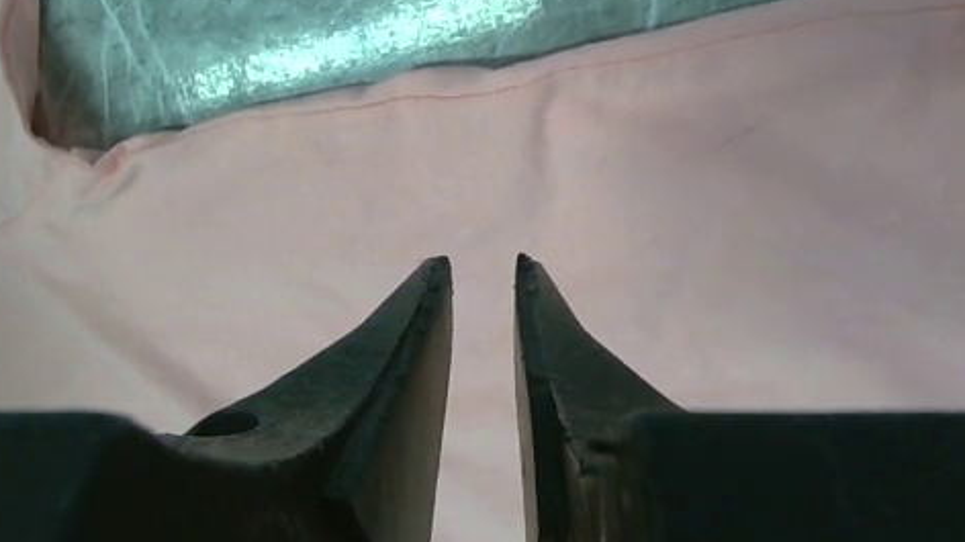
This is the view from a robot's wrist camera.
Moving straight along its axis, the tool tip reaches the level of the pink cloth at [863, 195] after 5 cm.
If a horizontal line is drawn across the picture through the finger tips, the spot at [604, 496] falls below it.
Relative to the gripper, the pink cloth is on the right.
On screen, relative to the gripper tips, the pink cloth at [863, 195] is higher.
